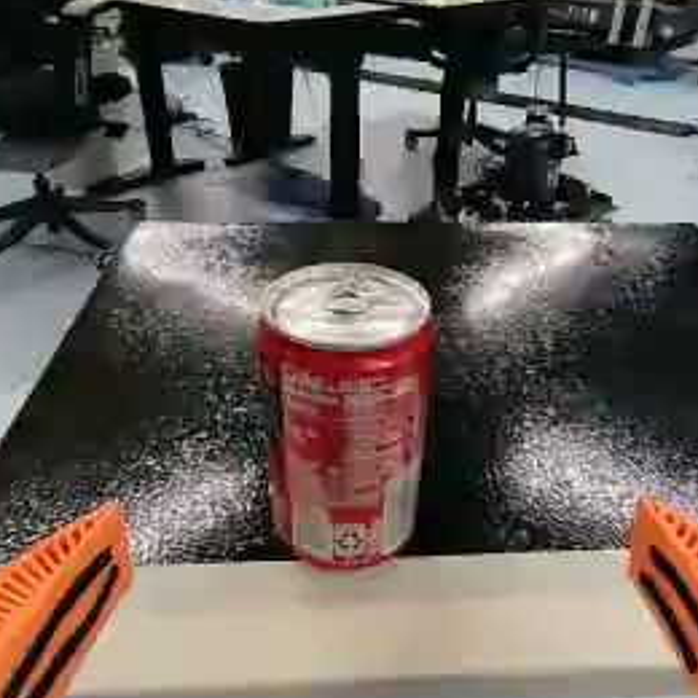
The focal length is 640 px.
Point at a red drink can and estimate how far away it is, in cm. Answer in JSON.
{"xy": [344, 417], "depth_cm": 20.1}
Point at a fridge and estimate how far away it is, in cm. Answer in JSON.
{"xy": [570, 608], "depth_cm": 23.0}
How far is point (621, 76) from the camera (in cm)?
509.3
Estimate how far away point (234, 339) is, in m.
0.38
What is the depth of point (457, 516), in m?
0.27
